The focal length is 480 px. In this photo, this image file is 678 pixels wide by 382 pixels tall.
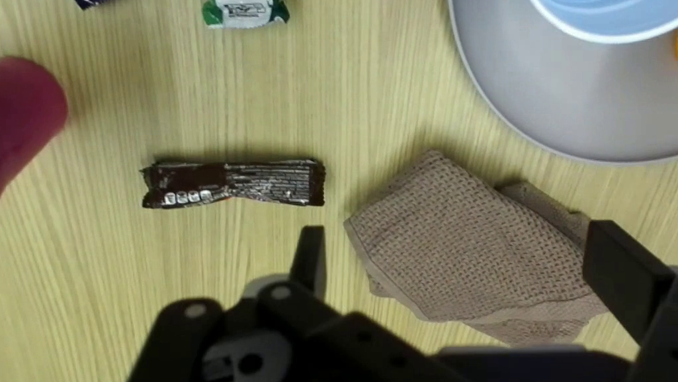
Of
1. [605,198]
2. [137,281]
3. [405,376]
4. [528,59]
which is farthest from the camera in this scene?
[137,281]

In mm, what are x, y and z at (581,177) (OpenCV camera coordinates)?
(183, -10, 354)

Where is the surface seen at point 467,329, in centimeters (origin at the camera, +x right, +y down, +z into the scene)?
(11.7, 12.5, 43.3)

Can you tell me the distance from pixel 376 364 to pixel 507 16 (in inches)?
10.73

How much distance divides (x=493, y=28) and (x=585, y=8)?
8.5 centimetres

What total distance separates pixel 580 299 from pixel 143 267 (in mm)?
344

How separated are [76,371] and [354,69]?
395mm

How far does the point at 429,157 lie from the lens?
324mm

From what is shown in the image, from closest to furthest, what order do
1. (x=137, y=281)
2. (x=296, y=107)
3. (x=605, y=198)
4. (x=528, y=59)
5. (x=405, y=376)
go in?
(x=405, y=376) < (x=528, y=59) < (x=296, y=107) < (x=605, y=198) < (x=137, y=281)

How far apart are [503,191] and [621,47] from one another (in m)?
0.12

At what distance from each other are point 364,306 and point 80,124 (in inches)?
10.37

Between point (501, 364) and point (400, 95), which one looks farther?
point (400, 95)

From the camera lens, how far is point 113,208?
1.259 feet

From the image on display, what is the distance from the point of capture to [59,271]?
0.42 meters

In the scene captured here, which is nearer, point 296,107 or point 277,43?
point 277,43

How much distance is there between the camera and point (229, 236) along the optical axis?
393 mm

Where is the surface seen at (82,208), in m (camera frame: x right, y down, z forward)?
(-0.198, 0.014, 0.385)

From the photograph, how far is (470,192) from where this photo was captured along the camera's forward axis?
0.32m

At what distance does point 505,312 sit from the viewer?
368 mm

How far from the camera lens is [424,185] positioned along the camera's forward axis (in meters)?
0.33

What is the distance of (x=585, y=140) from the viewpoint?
328 millimetres

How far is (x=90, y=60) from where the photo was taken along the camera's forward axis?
1.072 feet

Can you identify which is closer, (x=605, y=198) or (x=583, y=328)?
(x=605, y=198)
